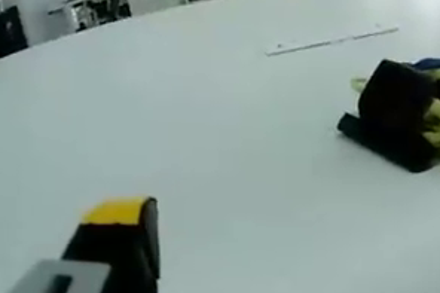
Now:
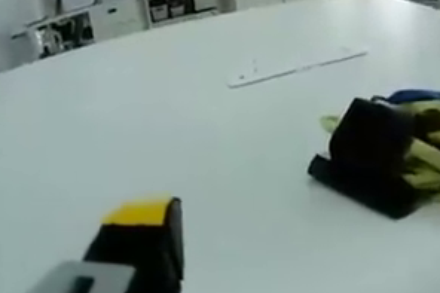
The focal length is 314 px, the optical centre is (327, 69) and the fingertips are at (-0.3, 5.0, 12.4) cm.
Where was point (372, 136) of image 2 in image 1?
[396, 96]
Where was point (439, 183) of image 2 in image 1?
out of view
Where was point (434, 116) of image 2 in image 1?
out of view
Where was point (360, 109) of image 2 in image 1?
[387, 70]
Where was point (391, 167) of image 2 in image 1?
[413, 126]
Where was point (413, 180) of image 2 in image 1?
[432, 138]
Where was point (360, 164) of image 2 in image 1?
[385, 123]
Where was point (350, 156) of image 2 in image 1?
[375, 115]
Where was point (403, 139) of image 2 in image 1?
[425, 99]
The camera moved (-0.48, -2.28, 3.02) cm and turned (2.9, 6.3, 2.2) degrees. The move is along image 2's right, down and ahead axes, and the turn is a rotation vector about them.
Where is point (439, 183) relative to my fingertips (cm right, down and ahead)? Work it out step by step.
In image 1: out of view, so can't triangulate
Estimated depth ≈ 28.4 cm
Right of the camera ≈ 11.1 cm
Down from the camera ≈ 11.4 cm
Offset = (right, down, depth) − fingertips = (11.1, 11.4, 28.4) − (-0.3, 5.0, 12.4) = (11.4, 6.4, 16.0) cm
Between the fingers? no
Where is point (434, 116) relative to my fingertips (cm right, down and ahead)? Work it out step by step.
In image 1: out of view, so can't triangulate
Estimated depth ≈ 30.1 cm
Right of the camera ≈ 10.8 cm
Down from the camera ≈ 4.8 cm
Offset = (right, down, depth) − fingertips = (10.8, 4.8, 30.1) − (-0.3, 5.0, 12.4) = (11.1, -0.2, 17.7) cm
Between the fingers? no
